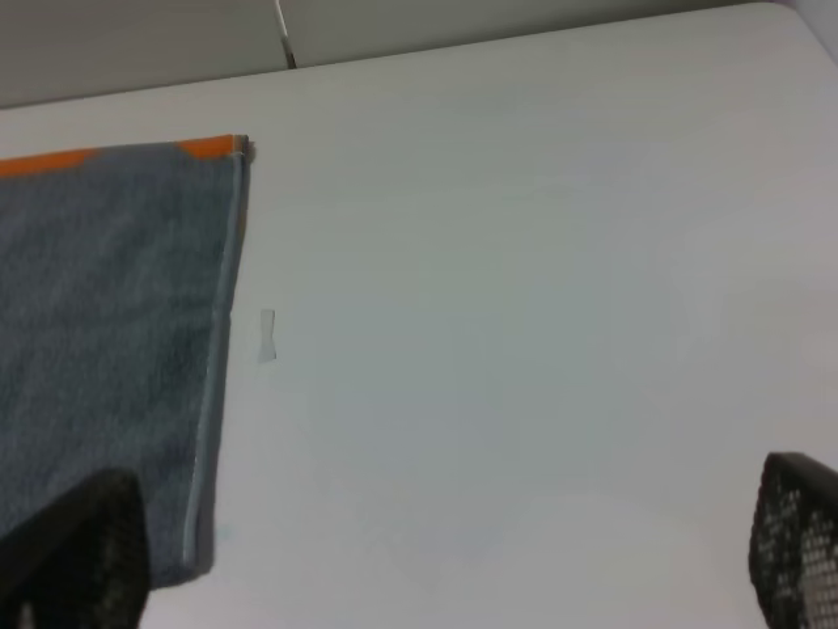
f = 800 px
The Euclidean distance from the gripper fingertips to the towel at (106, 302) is 0.433 metres.
